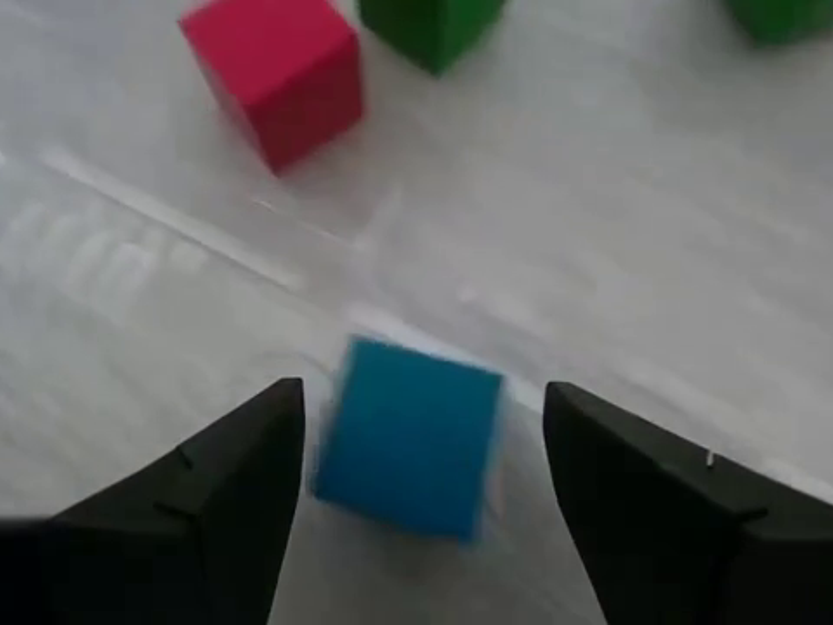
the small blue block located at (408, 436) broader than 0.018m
yep

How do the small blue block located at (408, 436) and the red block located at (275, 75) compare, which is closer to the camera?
the small blue block

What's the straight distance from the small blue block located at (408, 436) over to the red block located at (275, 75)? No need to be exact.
approx. 0.08m

